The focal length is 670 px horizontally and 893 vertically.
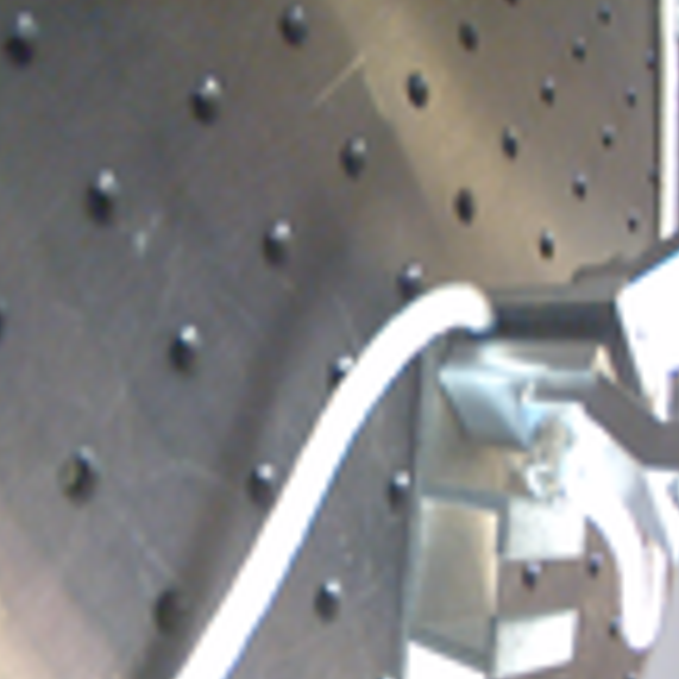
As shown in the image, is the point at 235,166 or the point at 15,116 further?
the point at 235,166

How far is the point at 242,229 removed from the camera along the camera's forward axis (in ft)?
0.400

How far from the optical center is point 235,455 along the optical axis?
12.0cm

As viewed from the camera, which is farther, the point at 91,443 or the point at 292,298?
the point at 292,298

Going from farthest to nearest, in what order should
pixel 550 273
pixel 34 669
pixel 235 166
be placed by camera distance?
pixel 550 273
pixel 235 166
pixel 34 669

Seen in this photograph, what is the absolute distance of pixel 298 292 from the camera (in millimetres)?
129

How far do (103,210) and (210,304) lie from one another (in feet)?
0.076

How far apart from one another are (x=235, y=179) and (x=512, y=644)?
0.086m

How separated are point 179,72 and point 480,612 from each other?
0.372ft

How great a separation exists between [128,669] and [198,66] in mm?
81

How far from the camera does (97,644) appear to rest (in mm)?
102

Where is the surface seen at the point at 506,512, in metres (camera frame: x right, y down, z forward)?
(0.032, 0.025, 0.126)

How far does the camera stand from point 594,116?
200mm

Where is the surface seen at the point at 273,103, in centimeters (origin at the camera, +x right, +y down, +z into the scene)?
(-1.3, -3.4, 12.7)

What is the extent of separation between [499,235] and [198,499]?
94mm

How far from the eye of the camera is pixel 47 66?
0.100 meters

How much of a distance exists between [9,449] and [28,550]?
1.2 centimetres

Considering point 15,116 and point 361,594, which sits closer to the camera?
point 15,116

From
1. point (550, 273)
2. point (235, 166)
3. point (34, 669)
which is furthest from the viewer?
point (550, 273)

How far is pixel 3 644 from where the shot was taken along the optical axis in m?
0.093

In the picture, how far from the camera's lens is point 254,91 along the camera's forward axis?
12.5 cm

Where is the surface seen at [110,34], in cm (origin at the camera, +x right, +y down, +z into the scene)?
(-4.0, -4.0, 10.7)

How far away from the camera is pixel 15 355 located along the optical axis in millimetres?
96
